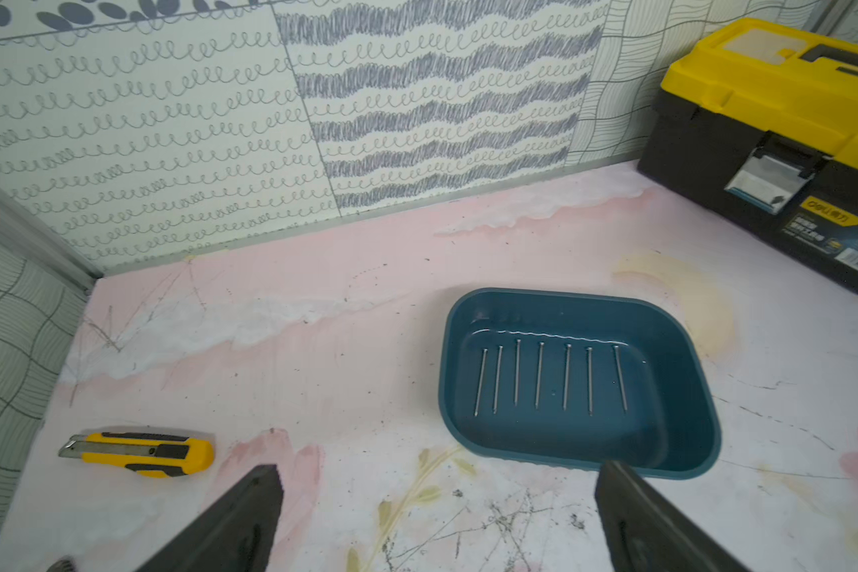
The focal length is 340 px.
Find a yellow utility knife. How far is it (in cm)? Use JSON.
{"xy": [141, 451], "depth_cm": 34.1}
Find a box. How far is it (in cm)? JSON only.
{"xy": [686, 406], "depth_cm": 34.5}
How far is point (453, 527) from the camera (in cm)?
31.1
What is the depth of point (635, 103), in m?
0.547
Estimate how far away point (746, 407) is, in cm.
35.9
